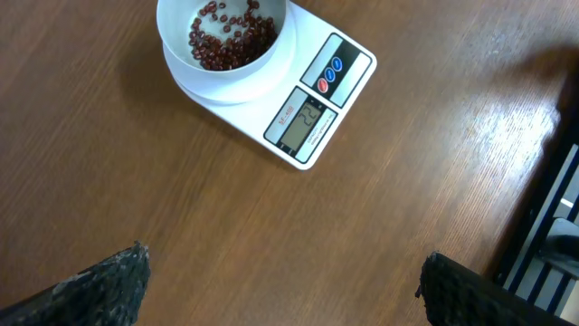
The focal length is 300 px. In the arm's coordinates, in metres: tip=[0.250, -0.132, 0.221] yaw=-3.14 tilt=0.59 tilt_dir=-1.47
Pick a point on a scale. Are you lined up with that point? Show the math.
Scale: at (286, 104)
Spot straight below the gripper: (302, 220)
Gap right in the image ~ -0.018 m
Gap up in the image ~ 0.124 m
Image right, in the arm's axes = (cos(yaw), sin(yaw)) = (cos(-3.14), sin(-3.14)) = (-1.000, -0.002)
Image up, in the arm's axes = (-sin(yaw), cos(yaw)) = (0.002, -1.000)
Move = gap right * image right + gap up * image up = -0.018 * (-1.000, -0.002) + 0.124 * (0.002, -1.000) = (0.018, -0.124) m
Target = tip + move = (0.250, -0.132) + (0.018, -0.124) = (0.268, -0.256) m
Length of the move = sqrt(0.018**2 + (-0.124)**2) = 0.125 m
Lined up (within 0.02 m)? 0.125 >= 0.02, so no
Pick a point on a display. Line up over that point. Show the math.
Display: at (308, 114)
Spot straight below the gripper: (302, 220)
Gap right in the image ~ 0.006 m
Gap up in the image ~ 0.114 m
Image right, in the arm's axes = (cos(yaw), sin(yaw)) = (cos(-3.14), sin(-3.14)) = (-1.000, -0.002)
Image up, in the arm's axes = (-sin(yaw), cos(yaw)) = (0.002, -1.000)
Move = gap right * image right + gap up * image up = 0.006 * (-1.000, -0.002) + 0.114 * (0.002, -1.000) = (-0.006, -0.114) m
Target = tip + move = (0.250, -0.132) + (-0.006, -0.114) = (0.244, -0.246) m
Length of the move = sqrt((-0.006)**2 + (-0.114)**2) = 0.114 m
Lined up already (within 0.02 m)? 0.114 >= 0.02, so no
